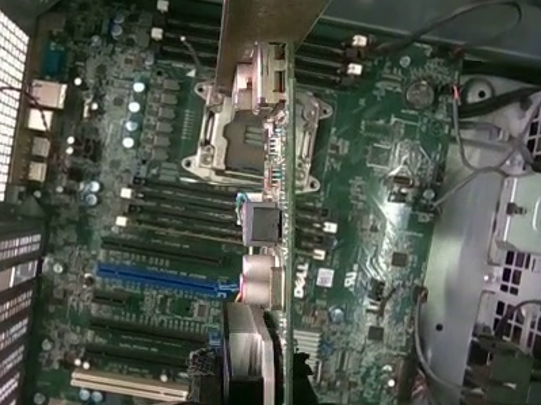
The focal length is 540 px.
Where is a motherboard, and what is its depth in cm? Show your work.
Pixel: (147, 172)
Edges: (32, 199), (428, 249)
Size in the image = √((428 - 32)² + (249 - 199)²) = 399 px
Physical size ≈ 29.5 cm
Distance from the camera = focal length · physical size / size in the image = 540 · 29.5 / 399 = 39.9 cm
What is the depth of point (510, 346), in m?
0.34
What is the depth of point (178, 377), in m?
0.40
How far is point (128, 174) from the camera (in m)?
0.39
